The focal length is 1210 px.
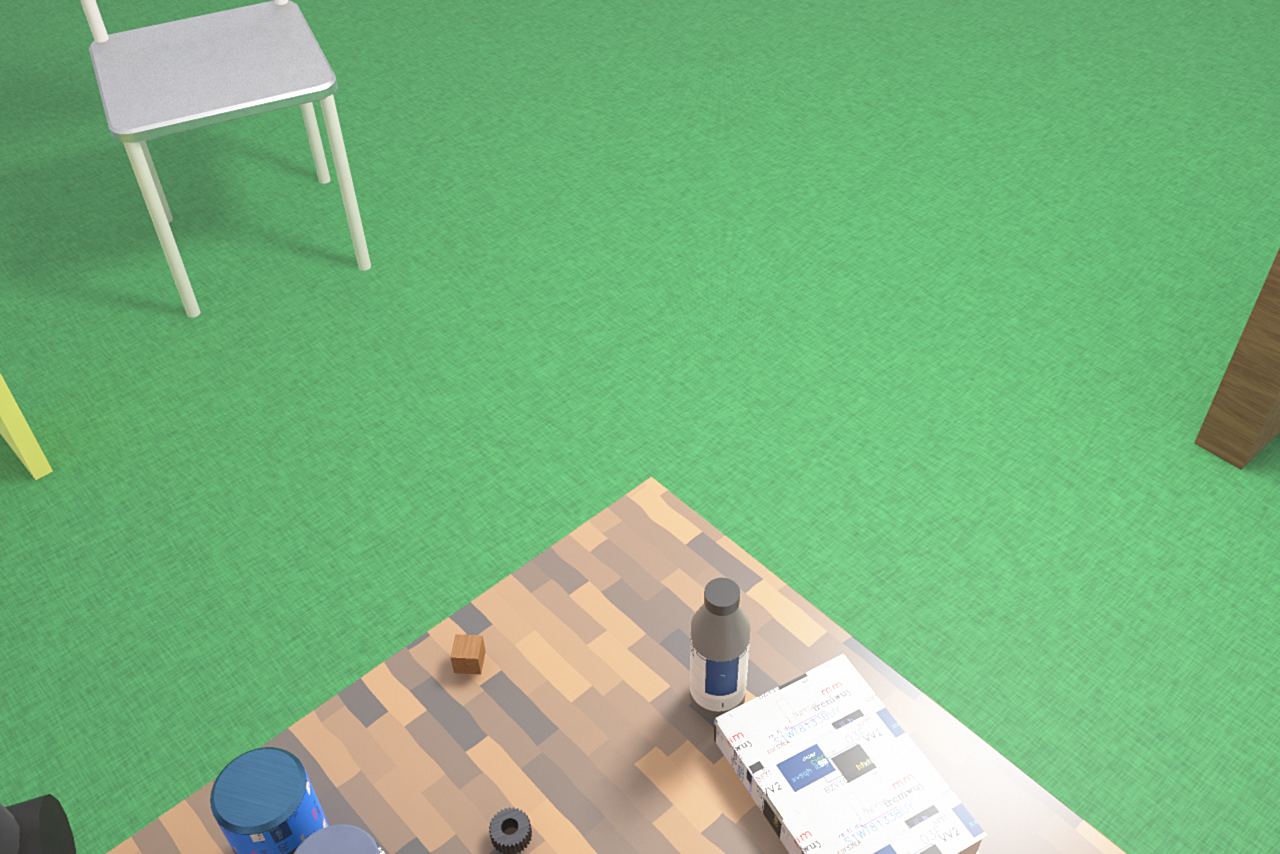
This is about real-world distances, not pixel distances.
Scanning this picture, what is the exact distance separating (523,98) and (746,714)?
2477 mm

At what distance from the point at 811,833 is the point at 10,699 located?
1507 millimetres

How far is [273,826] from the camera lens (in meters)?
0.925

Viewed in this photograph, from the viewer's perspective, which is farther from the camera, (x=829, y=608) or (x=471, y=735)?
(x=829, y=608)

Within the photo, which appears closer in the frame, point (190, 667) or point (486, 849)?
point (486, 849)

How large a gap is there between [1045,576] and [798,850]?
1.236 meters

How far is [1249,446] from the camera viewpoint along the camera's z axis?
7.227 ft

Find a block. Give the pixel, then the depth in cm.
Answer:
(468, 654), 112.8 cm

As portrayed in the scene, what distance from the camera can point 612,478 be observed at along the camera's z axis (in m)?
2.265

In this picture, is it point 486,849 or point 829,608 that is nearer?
point 486,849

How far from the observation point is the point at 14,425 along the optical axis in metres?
2.195

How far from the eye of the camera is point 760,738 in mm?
1050

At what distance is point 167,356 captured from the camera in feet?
8.309

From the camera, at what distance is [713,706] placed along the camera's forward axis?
3.568 ft

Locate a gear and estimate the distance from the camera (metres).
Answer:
(514,839), 1.009 metres

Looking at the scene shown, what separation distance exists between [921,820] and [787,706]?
14.8 centimetres

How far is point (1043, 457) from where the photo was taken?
7.481ft

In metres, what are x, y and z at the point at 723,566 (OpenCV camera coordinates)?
(0.084, 0.141, 1.227)

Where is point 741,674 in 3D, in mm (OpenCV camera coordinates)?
(89, 217, 1065)
